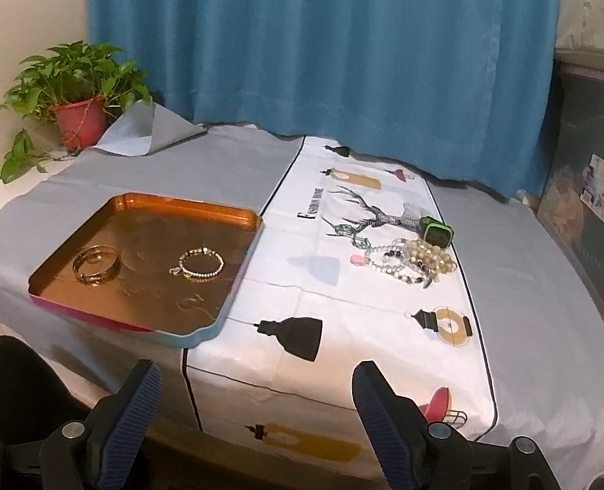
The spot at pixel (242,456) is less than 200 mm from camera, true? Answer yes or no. No
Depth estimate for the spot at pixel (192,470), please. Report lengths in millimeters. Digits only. 573
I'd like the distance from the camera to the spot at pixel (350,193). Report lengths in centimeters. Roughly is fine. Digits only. 62
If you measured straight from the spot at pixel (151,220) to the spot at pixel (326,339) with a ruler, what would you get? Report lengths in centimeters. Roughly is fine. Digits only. 32
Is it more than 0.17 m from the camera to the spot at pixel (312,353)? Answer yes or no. Yes
